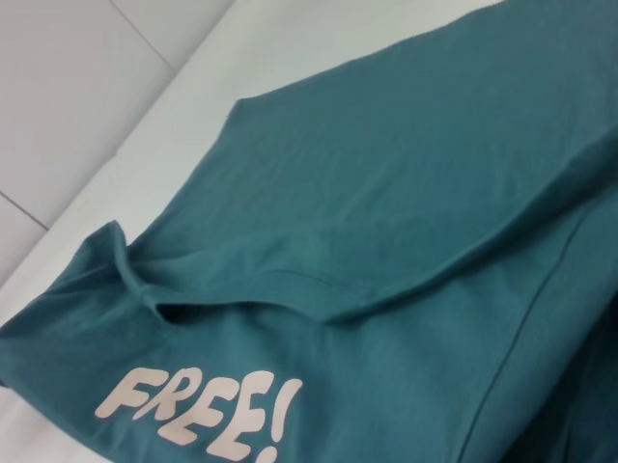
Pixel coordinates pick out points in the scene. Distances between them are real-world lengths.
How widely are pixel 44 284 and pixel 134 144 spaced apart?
293mm

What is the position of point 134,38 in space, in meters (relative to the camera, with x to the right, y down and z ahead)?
(-0.324, -0.353, 1.062)

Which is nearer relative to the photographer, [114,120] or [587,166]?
[587,166]

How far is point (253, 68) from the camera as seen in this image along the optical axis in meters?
0.816

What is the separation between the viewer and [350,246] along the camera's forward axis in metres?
0.380

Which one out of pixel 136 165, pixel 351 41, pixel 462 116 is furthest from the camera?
pixel 136 165

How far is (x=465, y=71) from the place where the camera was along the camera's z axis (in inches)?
17.49

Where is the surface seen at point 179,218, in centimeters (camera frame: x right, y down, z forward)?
(-13.2, -1.5, 57.1)

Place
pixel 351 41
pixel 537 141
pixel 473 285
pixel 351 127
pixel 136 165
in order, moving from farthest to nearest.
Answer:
1. pixel 136 165
2. pixel 351 41
3. pixel 351 127
4. pixel 537 141
5. pixel 473 285

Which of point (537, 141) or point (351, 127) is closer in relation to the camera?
point (537, 141)

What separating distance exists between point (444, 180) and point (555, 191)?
0.267 ft

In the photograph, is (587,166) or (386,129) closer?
(587,166)

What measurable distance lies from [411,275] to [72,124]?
0.824 metres

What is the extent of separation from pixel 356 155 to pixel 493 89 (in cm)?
11.2

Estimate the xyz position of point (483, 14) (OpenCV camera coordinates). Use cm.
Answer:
(14.0, -18.2, 49.0)

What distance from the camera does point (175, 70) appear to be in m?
1.119

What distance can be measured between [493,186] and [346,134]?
0.182 metres

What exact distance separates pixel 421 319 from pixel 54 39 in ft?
2.930

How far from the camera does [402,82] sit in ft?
1.622

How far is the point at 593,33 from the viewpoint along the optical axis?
37.8 cm

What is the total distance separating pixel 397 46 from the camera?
548 millimetres

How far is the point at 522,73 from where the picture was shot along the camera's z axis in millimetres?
396

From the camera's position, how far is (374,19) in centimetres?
65.1
